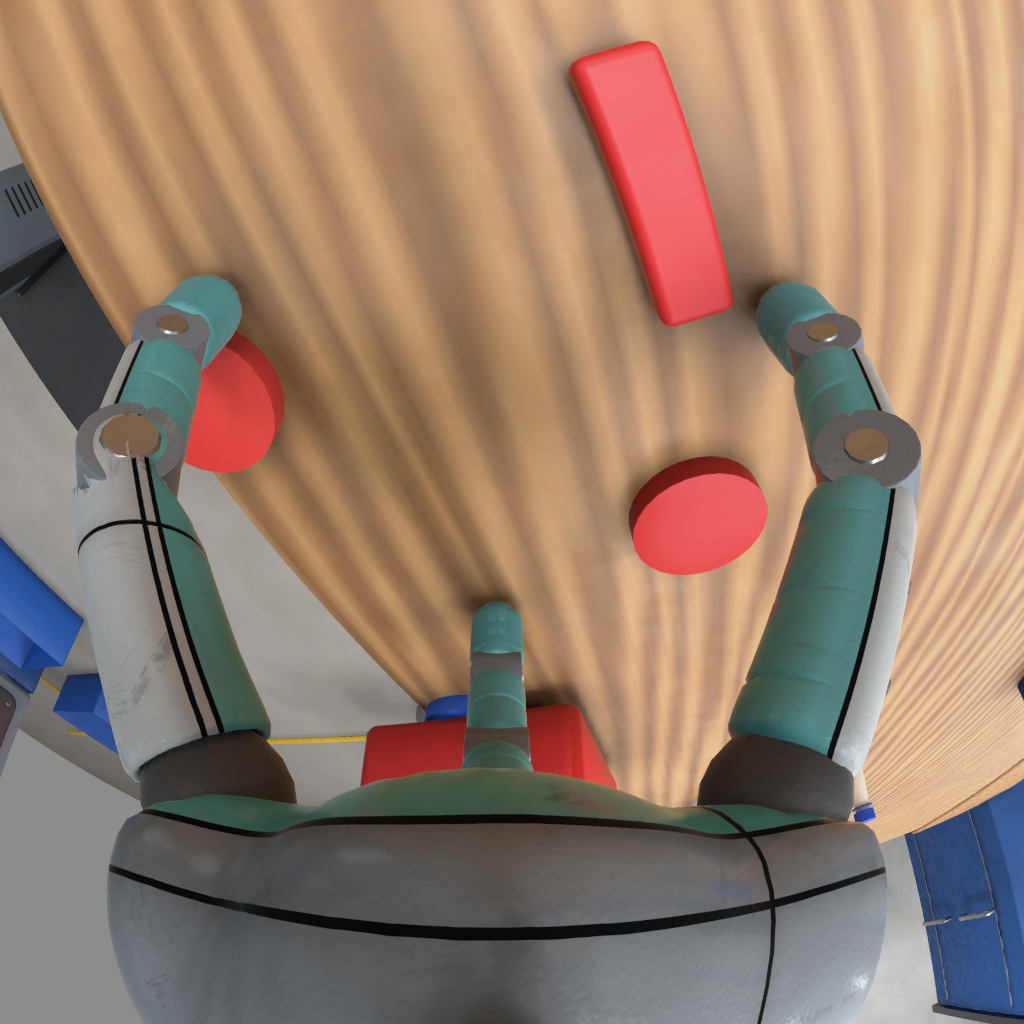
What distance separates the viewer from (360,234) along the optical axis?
103 millimetres

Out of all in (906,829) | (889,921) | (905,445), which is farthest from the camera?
(889,921)

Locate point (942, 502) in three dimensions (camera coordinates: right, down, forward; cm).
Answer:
(16.9, -0.4, 16.0)

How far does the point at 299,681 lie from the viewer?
1781mm

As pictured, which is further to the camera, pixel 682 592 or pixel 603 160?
pixel 682 592

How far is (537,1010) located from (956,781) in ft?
3.731

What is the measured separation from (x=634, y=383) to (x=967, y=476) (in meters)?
0.147

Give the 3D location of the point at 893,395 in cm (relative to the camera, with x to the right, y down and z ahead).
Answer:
(11.6, -3.5, 13.0)

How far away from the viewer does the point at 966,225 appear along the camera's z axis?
0.296 feet

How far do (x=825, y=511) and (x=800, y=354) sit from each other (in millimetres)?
39

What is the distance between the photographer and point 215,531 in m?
1.240

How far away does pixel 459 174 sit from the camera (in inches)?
3.73

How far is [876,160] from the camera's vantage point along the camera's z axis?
8.4 centimetres

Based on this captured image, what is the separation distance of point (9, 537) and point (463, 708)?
2015 millimetres

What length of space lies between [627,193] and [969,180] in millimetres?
100

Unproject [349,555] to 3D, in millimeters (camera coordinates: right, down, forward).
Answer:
(-55, 15, 174)

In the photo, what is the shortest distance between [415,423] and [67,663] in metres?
2.848

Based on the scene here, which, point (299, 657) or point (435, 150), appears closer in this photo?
point (435, 150)

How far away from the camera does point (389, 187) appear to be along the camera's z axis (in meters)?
0.096

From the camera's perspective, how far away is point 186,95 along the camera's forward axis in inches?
2.93

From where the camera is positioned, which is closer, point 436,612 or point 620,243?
point 620,243

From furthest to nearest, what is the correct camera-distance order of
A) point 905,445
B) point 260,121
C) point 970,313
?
point 970,313 > point 260,121 > point 905,445

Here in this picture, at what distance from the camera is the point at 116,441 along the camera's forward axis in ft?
0.198
